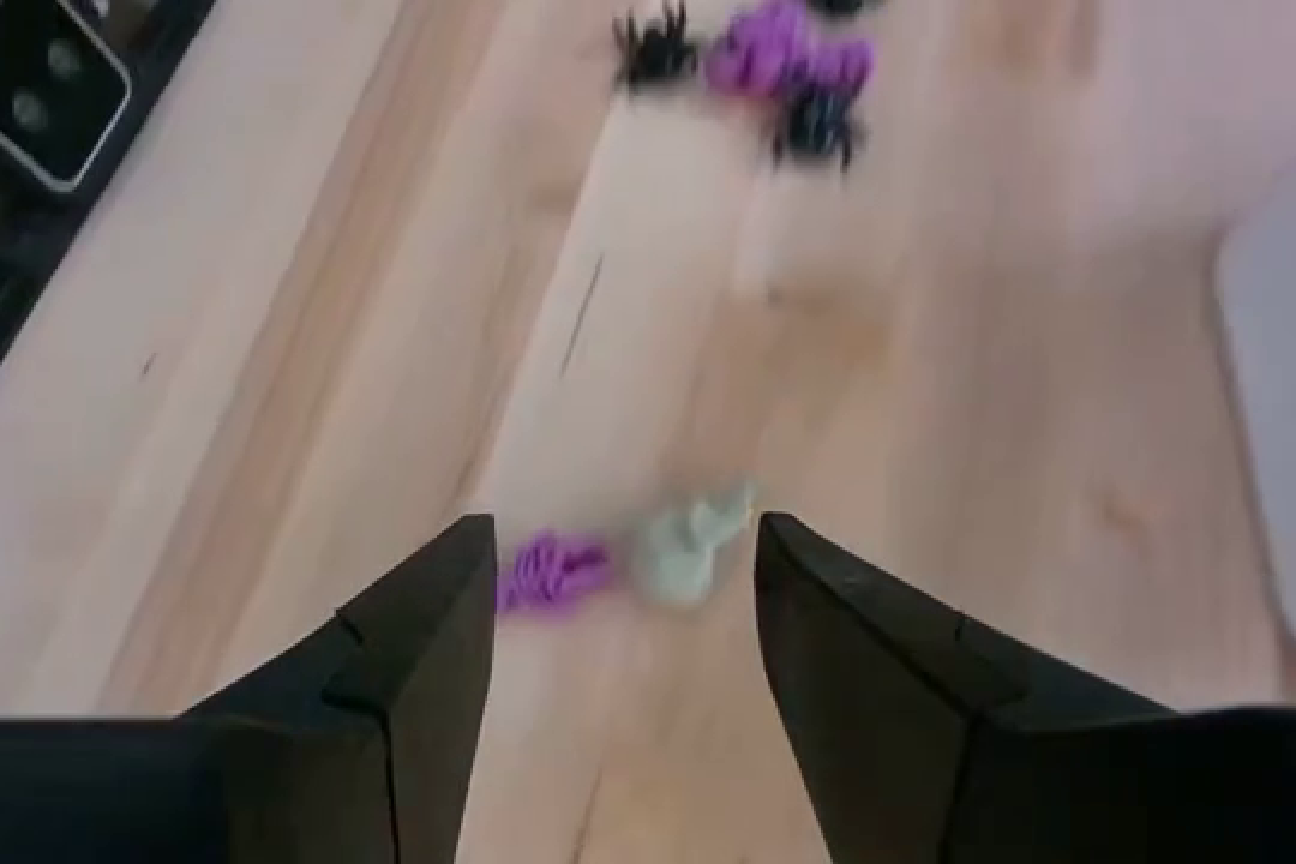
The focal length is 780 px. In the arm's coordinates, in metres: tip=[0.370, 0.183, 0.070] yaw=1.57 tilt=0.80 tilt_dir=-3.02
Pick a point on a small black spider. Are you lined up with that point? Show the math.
Small black spider: at (658, 56)
Spot straight below the gripper: (654, 641)
Error right in the picture ~ 0.009 m
Error up in the picture ~ 0.167 m
Picture right, in the arm's axes = (cos(yaw), sin(yaw)) = (cos(1.57), sin(1.57)) = (0.001, 1.000)
Picture up, in the arm's axes = (-sin(yaw), cos(yaw)) = (-1.000, 0.001)
Move = error right * picture right + error up * picture up = 0.009 * (0.001, 1.000) + 0.167 * (-1.000, 0.001) = (-0.167, 0.009) m
New position = tip + move = (0.370, 0.183) + (-0.167, 0.009) = (0.203, 0.192) m
Length of the move = sqrt((-0.167)**2 + 0.009**2) = 0.167 m
Lined up (within 0.02 m)? 0.167 >= 0.02, so no
